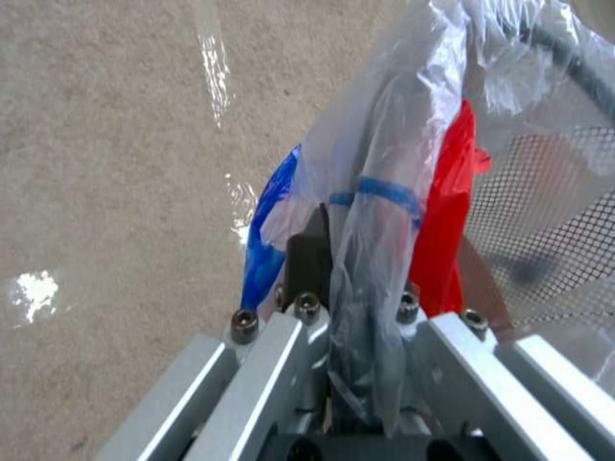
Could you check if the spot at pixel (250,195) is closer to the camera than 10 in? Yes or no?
No
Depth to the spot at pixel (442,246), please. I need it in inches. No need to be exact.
The spot at pixel (442,246) sits about 4 in away.
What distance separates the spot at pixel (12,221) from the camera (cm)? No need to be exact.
Approximately 34 cm.
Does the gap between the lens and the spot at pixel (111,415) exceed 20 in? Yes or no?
No
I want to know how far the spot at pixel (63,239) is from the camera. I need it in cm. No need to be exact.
Approximately 36 cm.
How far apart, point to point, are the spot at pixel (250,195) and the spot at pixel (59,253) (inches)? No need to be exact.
The distance is about 10 in.
